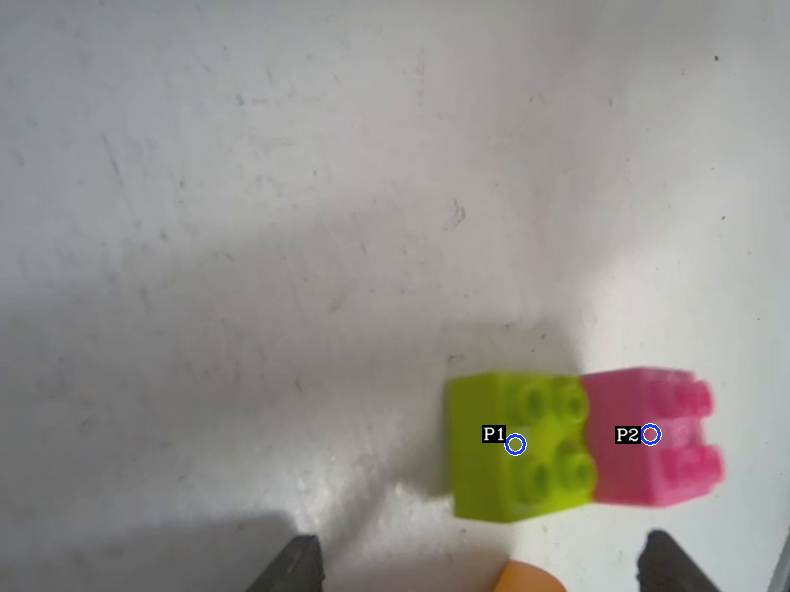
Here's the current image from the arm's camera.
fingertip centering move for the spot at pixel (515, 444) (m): right by 0.013, then up by 0.003
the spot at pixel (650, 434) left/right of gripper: right
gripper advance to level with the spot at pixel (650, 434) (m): 0.030
